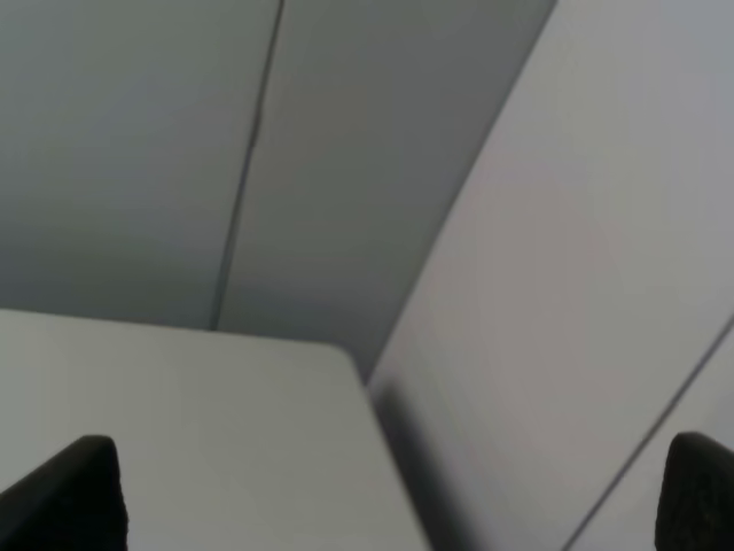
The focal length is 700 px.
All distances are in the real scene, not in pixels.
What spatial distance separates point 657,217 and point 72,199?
0.588 meters

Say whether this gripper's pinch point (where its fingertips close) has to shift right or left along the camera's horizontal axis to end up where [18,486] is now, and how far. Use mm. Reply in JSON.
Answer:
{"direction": "left", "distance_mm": 51}

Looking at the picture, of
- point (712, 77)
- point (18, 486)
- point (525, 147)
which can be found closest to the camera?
point (18, 486)

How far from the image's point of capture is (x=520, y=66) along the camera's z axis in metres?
0.795

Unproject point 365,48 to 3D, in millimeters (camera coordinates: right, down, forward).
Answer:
(-5, -240, 741)

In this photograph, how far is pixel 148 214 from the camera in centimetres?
79.3

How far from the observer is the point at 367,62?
0.750 meters

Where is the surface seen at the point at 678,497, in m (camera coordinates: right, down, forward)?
(0.052, 0.037, 0.119)

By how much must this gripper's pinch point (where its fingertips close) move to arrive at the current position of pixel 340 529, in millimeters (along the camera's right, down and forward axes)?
(-30, 208, 539)

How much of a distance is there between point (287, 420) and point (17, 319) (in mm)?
299

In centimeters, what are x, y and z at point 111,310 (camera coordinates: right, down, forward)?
(-31.3, 4.1, 85.4)

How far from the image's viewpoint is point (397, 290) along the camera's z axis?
949 mm

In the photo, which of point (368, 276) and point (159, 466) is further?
point (368, 276)

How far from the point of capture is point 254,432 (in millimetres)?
724

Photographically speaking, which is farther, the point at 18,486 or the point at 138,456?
the point at 138,456

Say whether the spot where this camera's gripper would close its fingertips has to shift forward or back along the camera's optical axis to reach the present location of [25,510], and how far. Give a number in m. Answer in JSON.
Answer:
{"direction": "back", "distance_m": 0.025}

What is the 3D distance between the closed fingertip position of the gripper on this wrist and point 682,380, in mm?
477

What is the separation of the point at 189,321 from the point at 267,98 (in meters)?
0.311

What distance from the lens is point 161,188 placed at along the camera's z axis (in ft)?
2.554

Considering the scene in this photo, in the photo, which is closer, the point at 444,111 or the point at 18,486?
the point at 18,486

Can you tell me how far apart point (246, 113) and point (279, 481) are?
38.2 centimetres

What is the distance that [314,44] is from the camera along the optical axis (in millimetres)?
724

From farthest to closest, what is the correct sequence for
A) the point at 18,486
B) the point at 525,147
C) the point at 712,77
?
the point at 525,147, the point at 712,77, the point at 18,486

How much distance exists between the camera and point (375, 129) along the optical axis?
79.9 cm

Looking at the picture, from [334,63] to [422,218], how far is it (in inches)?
9.27

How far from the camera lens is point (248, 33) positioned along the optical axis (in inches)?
27.64

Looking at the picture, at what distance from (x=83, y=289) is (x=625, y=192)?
0.608 m
